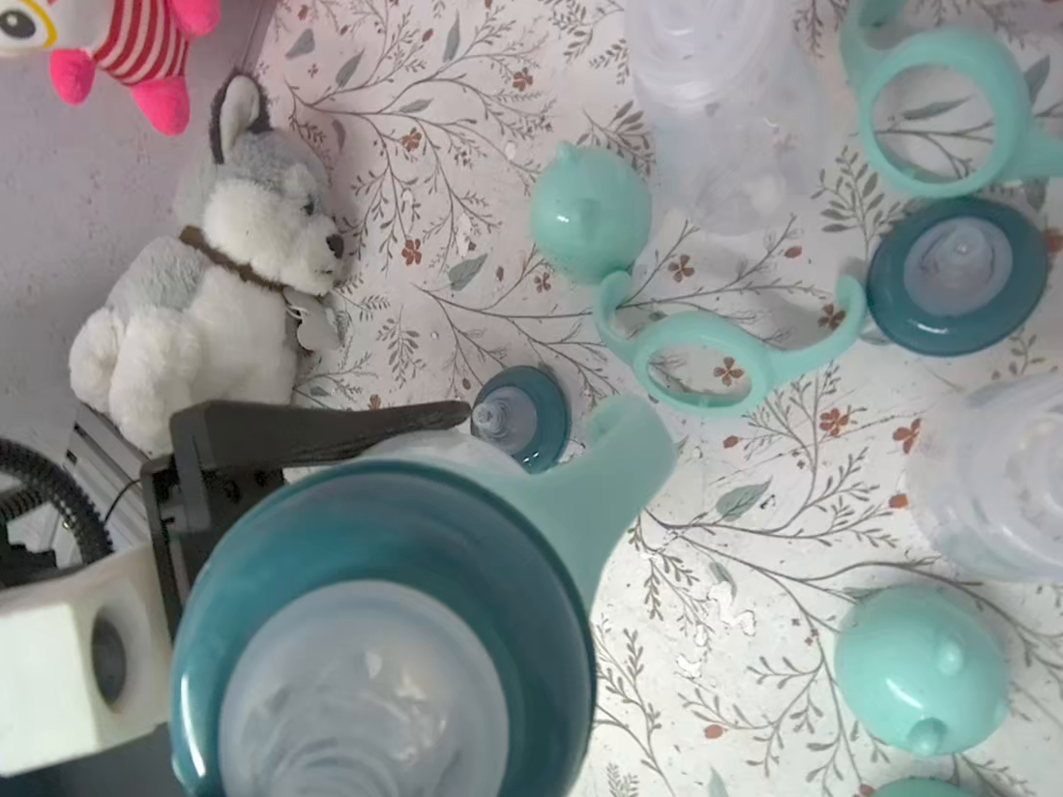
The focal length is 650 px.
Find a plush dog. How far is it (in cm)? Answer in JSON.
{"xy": [186, 337], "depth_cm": 43.4}
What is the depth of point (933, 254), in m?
0.289
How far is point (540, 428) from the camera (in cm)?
39.2
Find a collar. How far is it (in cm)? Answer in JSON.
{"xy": [192, 236], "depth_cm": 44.9}
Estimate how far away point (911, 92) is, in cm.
31.8
